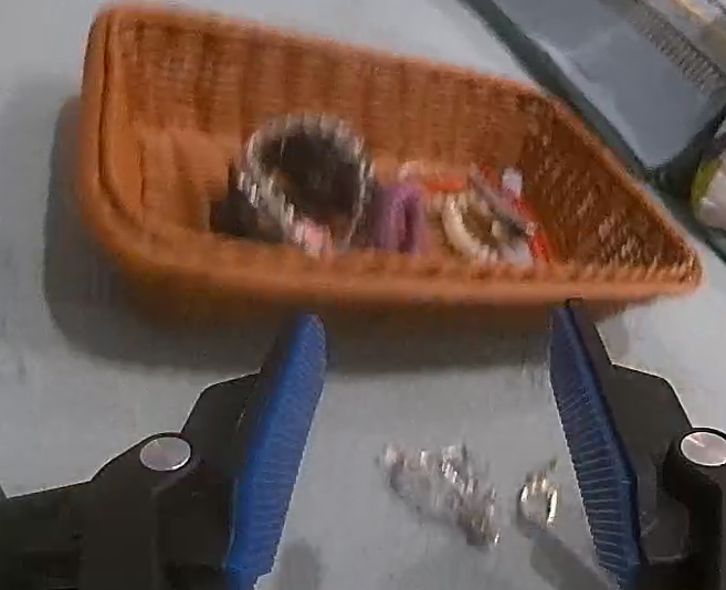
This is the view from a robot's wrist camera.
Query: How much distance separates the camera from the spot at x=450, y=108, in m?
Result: It's about 0.402 m away.
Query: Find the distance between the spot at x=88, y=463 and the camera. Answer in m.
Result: I'd say 0.201 m.
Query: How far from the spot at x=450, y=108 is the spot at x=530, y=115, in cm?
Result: Close to 5.6 cm.
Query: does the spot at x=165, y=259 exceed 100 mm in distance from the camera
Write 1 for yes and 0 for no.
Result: 1
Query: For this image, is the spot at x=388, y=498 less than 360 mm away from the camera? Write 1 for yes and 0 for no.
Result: 1
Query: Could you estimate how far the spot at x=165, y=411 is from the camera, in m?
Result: Estimated at 0.227 m.
